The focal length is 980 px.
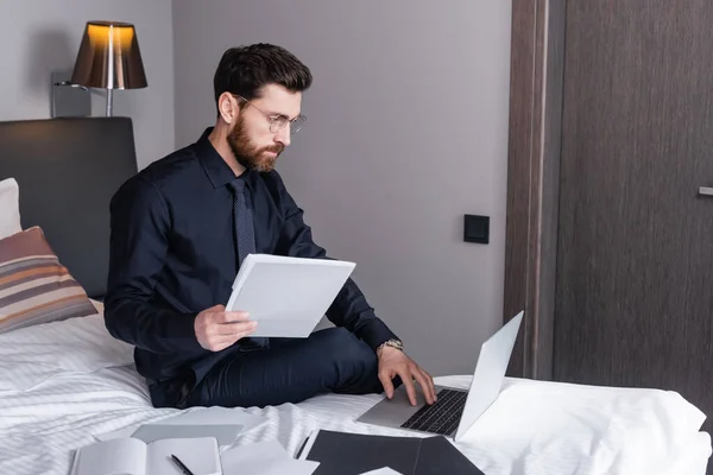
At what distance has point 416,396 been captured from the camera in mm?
2197

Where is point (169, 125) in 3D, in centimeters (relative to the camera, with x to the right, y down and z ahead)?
(-74, -44, 385)

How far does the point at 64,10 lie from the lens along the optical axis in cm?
334

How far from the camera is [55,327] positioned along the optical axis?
8.34ft

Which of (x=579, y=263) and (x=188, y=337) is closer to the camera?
(x=188, y=337)

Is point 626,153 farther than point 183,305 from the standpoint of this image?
Yes

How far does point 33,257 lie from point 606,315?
1.75 meters

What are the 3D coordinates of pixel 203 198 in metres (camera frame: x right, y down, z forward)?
(-0.36, -0.09, 2.32)

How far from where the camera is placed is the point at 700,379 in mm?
2988

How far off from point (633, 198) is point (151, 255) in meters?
1.55

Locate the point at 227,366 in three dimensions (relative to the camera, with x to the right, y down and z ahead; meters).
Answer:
(-0.30, 0.30, 2.28)

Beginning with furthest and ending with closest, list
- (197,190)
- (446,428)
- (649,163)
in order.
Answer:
(649,163) → (197,190) → (446,428)

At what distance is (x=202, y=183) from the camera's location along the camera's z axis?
2332 millimetres

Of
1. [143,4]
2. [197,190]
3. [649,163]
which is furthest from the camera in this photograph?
[143,4]

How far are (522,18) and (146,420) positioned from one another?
1705mm

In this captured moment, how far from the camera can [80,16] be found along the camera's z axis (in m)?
3.40

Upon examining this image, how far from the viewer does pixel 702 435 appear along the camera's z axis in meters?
2.02

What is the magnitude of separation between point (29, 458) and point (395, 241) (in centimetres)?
177

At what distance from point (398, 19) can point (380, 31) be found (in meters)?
0.08

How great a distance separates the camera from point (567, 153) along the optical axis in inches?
123

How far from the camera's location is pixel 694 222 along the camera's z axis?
2916mm

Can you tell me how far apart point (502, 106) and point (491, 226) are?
1.27ft

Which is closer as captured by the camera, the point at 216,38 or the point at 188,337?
the point at 188,337
